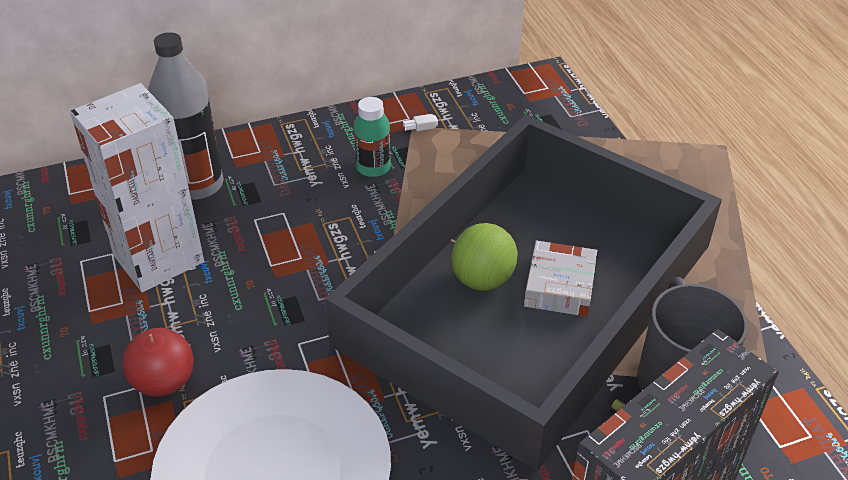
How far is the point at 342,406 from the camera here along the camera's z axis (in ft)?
3.30

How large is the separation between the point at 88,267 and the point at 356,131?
1.156 feet

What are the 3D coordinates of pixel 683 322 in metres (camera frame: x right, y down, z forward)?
(0.269, 0.085, 1.046)

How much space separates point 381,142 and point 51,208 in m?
0.41

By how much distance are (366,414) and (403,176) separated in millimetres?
376

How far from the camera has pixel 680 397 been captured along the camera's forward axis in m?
0.75

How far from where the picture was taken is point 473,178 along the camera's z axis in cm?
116.3

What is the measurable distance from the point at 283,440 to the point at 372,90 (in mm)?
736

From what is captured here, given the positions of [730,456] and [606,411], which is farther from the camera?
[606,411]

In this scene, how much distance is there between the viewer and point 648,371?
39.72 inches

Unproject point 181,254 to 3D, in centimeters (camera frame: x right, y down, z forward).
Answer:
(-27.3, 1.6, 113.5)

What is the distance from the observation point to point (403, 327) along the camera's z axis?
109.2 cm

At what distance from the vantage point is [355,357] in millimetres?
1057

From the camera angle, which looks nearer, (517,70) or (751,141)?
(517,70)

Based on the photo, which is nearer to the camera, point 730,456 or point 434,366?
point 730,456

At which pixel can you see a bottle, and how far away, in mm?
(372, 138), 1230 mm

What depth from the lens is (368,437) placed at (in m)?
0.98

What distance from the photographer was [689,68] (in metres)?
2.80
